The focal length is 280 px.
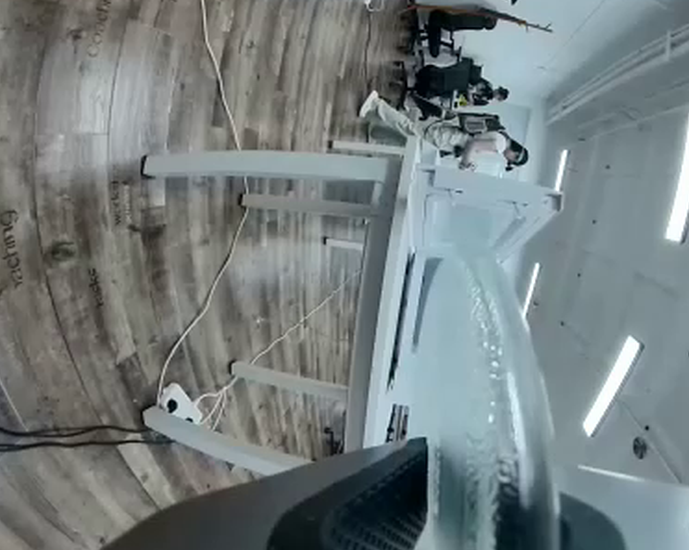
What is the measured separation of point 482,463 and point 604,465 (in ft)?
14.154

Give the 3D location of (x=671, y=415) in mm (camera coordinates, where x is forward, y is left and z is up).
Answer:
(1342, -3213, -1452)

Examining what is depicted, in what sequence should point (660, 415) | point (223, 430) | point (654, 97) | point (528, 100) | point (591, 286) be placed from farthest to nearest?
point (528, 100), point (591, 286), point (654, 97), point (660, 415), point (223, 430)

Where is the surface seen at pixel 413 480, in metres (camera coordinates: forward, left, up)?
(0.083, -0.020, -0.074)

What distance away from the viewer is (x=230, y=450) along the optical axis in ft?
2.333

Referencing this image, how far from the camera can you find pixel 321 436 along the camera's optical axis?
2.433 meters

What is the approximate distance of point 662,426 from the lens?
4.645 ft

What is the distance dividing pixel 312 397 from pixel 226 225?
5.213ft

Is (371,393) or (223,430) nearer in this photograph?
(371,393)

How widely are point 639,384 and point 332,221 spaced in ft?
12.765

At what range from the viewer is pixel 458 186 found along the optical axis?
38.6 cm

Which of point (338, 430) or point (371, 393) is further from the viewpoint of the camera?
point (338, 430)

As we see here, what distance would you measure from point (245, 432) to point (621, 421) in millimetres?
3958

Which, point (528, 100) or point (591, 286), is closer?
point (591, 286)

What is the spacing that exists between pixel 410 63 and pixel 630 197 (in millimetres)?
3690

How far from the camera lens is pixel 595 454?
222.8 centimetres

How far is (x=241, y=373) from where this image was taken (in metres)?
1.249

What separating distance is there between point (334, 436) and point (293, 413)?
986mm

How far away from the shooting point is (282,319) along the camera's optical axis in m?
1.690

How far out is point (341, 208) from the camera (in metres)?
1.092

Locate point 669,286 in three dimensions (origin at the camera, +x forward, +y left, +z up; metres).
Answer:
(1.775, -3.596, -0.035)

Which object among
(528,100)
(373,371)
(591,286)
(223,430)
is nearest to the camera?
(373,371)

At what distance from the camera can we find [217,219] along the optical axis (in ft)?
3.604
